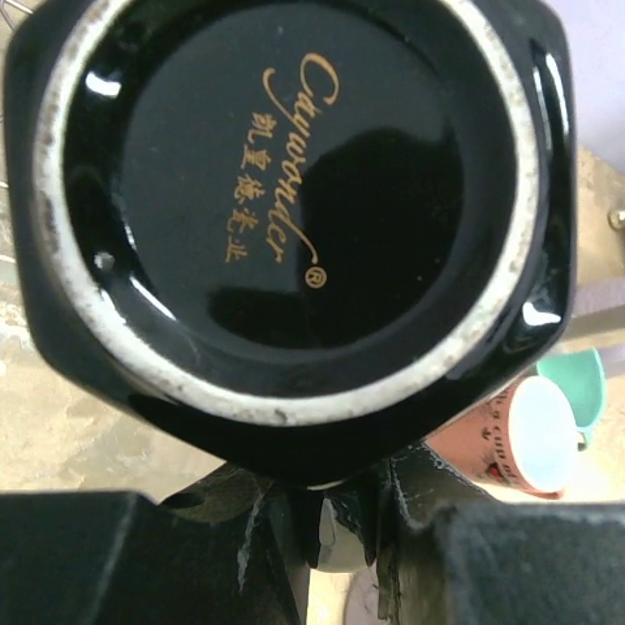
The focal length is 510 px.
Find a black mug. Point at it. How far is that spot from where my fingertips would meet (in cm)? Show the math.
Where the fingertips would meet: pixel (347, 402), depth ≈ 14.8 cm
Black mug: pixel (294, 211), depth ≈ 7.6 cm
Forward = object depth − fingertip depth = 7.6 − 14.8 = -7.2 cm
Right of the fingertips ≈ -0.4 cm
Down from the fingertips ≈ -4.1 cm
Straight-line distance = √(forward² + right² + down²) = √((-7.2)² + (-0.4)² + (-4.1)²) = 8.3 cm
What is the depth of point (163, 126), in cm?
7.4
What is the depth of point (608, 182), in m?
0.651
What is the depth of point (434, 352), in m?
0.068
